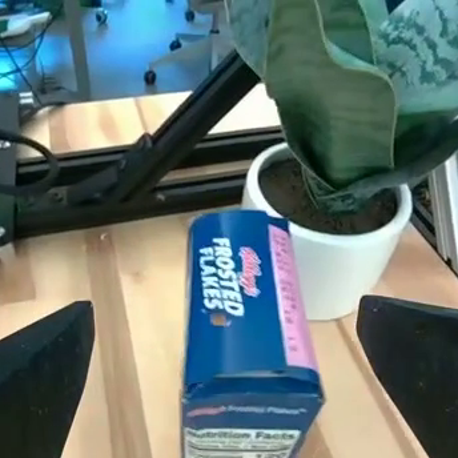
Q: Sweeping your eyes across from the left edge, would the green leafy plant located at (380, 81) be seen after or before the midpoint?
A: after
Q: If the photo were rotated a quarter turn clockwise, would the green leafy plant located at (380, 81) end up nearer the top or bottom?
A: bottom
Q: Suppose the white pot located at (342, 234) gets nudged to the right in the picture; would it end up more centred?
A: no
